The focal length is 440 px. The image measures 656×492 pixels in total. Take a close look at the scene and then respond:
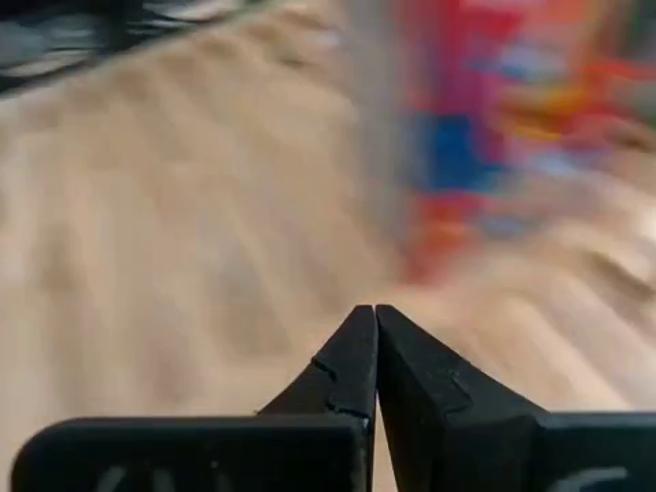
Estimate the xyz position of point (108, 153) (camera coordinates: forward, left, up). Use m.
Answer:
(0.214, 0.106, 0.044)

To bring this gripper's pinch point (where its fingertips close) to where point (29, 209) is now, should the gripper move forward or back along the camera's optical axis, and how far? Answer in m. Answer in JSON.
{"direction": "forward", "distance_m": 0.085}

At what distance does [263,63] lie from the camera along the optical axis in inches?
9.88

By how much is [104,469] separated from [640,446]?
0.042 m

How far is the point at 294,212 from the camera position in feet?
0.562

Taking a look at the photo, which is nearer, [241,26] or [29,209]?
[29,209]

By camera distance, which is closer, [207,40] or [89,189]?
[89,189]

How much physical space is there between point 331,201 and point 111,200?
0.314 ft

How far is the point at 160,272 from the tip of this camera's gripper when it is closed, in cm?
8.8

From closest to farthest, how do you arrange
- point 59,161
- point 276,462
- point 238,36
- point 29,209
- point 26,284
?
1. point 276,462
2. point 26,284
3. point 29,209
4. point 59,161
5. point 238,36

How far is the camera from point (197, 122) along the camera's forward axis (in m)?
0.221

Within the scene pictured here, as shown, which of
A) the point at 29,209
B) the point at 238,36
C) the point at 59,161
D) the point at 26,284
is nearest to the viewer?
the point at 26,284

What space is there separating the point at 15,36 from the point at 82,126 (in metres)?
0.862

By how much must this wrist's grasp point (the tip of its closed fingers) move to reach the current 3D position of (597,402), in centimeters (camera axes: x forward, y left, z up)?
(15.0, -14.9, -7.5)

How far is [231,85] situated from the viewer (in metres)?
0.240

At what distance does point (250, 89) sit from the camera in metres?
0.235

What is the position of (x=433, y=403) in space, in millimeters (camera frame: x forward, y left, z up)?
(61, -15, -22)

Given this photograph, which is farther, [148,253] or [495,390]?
[148,253]

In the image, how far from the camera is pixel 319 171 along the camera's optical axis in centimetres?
18.5

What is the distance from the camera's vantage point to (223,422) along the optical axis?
35 millimetres

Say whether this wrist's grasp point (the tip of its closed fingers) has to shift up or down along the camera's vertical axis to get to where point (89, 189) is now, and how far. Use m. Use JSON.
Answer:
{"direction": "up", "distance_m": 0.044}

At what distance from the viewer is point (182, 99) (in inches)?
9.39

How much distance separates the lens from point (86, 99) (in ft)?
0.830

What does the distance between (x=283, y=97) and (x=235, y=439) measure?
0.691 feet

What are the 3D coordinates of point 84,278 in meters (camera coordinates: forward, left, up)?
(0.162, 0.089, -0.012)

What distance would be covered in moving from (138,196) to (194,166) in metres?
0.027

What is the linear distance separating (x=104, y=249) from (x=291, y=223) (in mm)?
73
